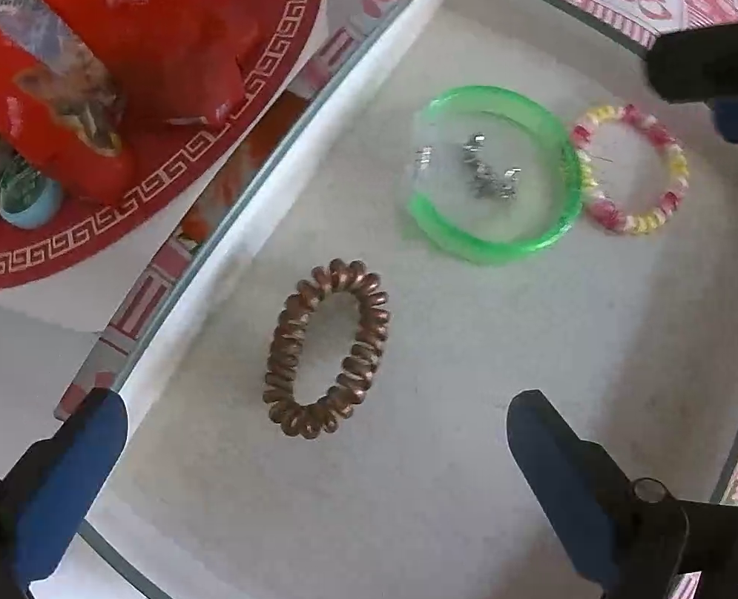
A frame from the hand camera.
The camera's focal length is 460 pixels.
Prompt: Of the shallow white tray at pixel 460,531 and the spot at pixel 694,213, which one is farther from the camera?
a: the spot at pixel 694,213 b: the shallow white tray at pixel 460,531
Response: a

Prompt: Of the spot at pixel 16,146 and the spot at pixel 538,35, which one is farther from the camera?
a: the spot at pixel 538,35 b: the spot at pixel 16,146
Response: b

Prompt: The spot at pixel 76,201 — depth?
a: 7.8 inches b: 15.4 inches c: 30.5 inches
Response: b

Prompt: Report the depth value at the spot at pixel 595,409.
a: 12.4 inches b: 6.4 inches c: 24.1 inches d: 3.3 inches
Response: b

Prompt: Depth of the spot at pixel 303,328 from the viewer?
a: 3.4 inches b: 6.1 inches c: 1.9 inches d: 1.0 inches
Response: b

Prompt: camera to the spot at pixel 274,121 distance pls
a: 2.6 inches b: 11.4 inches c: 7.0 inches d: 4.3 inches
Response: c

